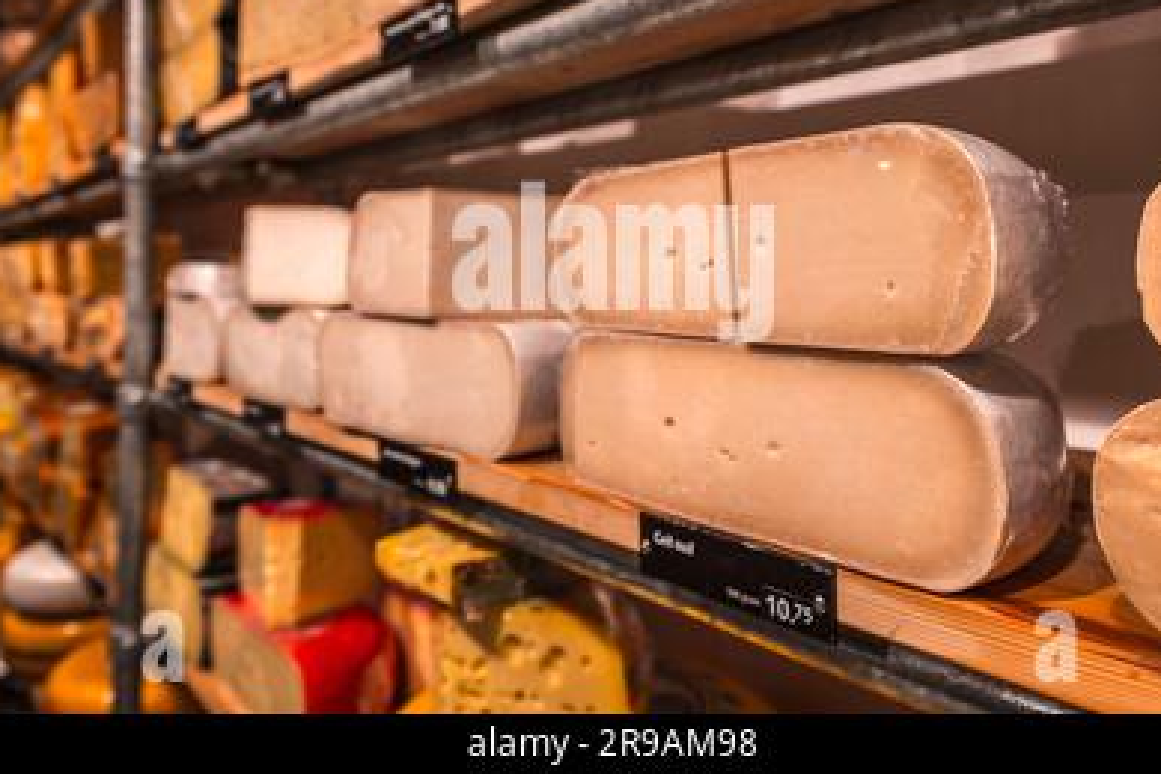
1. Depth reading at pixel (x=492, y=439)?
Around 0.763 m.
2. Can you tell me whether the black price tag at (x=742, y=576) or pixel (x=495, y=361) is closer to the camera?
It's the black price tag at (x=742, y=576).
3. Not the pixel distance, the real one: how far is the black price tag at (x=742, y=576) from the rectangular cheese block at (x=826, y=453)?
About 0.073 m apart.
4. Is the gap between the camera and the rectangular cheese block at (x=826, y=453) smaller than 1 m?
yes
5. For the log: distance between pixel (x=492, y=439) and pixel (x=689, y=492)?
I'd say 0.177 m.
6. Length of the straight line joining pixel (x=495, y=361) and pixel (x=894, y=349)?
~0.310 m
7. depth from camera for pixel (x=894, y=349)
Maybe 0.529 m.
